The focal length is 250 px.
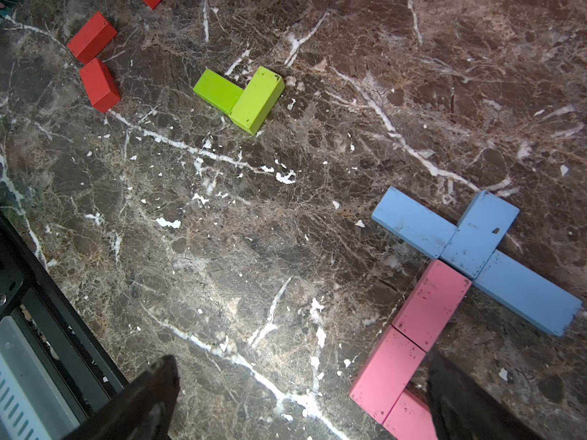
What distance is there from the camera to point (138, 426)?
0.072 meters

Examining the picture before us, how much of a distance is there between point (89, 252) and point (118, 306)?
7.4 cm

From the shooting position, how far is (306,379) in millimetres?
210

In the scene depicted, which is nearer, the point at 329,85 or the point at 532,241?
the point at 532,241

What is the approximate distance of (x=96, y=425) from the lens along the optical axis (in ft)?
0.208

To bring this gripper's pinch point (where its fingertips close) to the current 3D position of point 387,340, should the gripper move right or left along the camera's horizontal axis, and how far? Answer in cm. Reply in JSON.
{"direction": "right", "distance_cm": 7.0}

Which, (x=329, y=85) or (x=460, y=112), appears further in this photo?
(x=329, y=85)

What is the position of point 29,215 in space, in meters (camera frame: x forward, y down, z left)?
(0.325, -0.005, 0.337)

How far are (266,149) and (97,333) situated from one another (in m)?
0.258

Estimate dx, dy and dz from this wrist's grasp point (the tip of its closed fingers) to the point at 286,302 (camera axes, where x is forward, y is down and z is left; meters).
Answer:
(0.132, 0.018, 0.009)

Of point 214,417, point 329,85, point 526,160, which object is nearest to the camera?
point 526,160

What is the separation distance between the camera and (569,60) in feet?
0.678

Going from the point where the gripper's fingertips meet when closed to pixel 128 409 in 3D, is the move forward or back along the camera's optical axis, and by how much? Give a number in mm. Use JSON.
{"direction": "back", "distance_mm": 25}

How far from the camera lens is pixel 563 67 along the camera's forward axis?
207mm

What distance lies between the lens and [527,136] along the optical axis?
0.204m

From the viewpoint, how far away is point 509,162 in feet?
0.667

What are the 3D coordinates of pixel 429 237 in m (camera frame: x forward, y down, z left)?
(0.194, 0.013, -0.109)

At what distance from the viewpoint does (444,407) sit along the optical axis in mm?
80

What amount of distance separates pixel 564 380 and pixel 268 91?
0.329m

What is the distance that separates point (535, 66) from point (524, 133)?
59 millimetres

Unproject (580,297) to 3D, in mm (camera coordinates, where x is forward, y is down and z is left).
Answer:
(175, 53, -213)

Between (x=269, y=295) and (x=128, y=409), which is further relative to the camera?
(x=269, y=295)

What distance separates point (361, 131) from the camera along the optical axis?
0.239 meters

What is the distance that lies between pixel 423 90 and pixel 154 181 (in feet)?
0.969

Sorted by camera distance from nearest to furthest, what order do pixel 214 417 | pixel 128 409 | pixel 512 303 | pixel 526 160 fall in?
1. pixel 128 409
2. pixel 512 303
3. pixel 526 160
4. pixel 214 417

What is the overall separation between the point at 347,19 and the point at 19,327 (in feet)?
1.614

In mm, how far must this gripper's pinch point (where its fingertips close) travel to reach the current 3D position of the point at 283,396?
149
